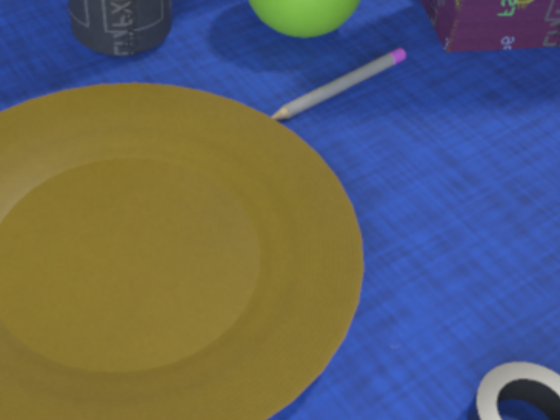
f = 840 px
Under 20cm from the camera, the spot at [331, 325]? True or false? False.
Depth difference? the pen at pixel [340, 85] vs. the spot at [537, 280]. 8.4cm.
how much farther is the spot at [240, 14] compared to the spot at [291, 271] 16.1cm.
